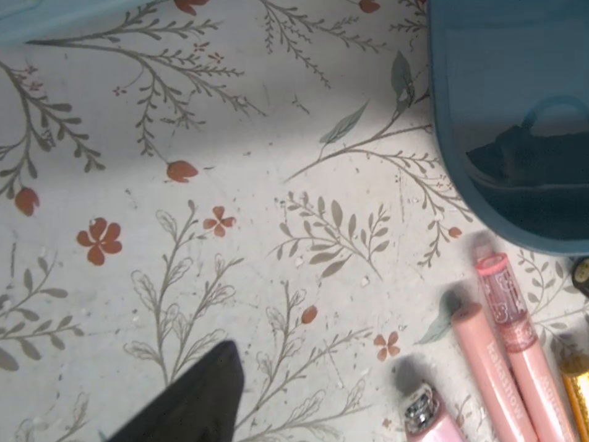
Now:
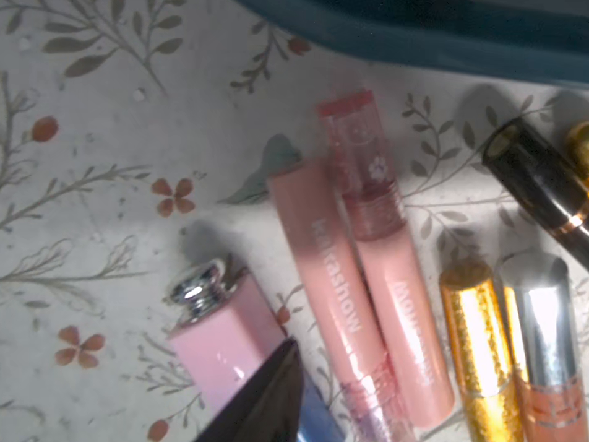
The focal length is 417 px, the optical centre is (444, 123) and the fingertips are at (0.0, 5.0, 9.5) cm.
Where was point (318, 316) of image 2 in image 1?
[492, 412]
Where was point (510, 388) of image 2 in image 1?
out of view
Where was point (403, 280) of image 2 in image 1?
[543, 375]
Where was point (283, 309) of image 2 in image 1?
[460, 415]
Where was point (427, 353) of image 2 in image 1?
[563, 427]
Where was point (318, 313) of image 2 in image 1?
[491, 410]
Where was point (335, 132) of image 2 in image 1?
[488, 283]
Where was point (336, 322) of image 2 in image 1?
[506, 413]
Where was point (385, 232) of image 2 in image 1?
[529, 344]
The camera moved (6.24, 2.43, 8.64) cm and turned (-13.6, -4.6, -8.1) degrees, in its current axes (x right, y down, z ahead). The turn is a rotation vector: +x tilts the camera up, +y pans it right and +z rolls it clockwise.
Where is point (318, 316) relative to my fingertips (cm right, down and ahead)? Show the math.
In image 1: (492, 412)
Lens distortion: small
Without the rotation = (492, 412) rotated by (13.6, 4.6, 8.1) degrees = (488, 291)
Parallax in x = 488 − 318 = 170 px
Pixels from centre = 488 − 444 = 44 px
Depth = (focal length × move right − pixels from centre × move ahead) ÷ parallax = (417 × 6.24 − 44 × 8.64) ÷ 170 = (2602.08 − 380.16) ÷ 170 = 2221.92 ÷ 170 = 13.1 cm
Right of the camera ≈ -4.0 cm
Down from the camera ≈ 5.7 cm
From the fingertips = (right, down, depth) − fingertips = (-4.0, 5.7, 13.1) − (0.0, 5.0, 9.5) = (-4.0, 0.7, 3.6) cm
Between the fingers? no
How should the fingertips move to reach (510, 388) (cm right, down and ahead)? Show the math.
In image 1: out of view, so can't triangulate
Depth by eye ≈ 13.2 cm
Right of the camera ≈ 2.1 cm
Down from the camera ≈ 7.8 cm
From the fingertips = (right, down, depth) − fingertips = (2.1, 7.8, 13.2) − (0.0, 5.0, 9.5) = (2.1, 2.8, 3.7) cm
Between the fingers? no
